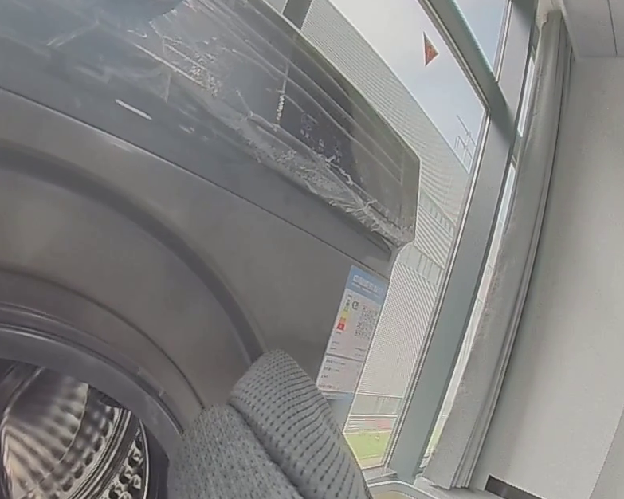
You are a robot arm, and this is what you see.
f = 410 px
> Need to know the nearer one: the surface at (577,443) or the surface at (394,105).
the surface at (394,105)
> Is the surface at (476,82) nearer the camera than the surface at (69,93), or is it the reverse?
the surface at (69,93)
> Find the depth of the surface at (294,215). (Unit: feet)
0.9 ft
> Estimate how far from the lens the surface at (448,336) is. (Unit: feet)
6.4 ft
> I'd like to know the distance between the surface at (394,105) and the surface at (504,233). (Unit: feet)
3.3 ft
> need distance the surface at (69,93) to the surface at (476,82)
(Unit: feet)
7.0 ft
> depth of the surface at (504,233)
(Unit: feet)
6.9 ft
